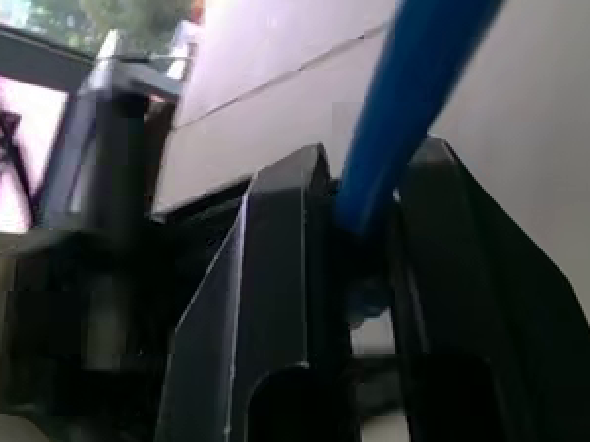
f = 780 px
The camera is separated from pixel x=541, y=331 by 67 millimetres.
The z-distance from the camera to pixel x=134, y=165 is 181 millimetres.
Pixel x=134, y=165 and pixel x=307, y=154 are 93 millimetres apart.
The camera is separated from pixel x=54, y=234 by 171 millimetres.
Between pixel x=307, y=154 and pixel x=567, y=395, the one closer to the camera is pixel x=567, y=395.
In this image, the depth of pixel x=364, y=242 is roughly 80 millimetres.
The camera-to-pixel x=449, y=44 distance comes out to 60 millimetres.
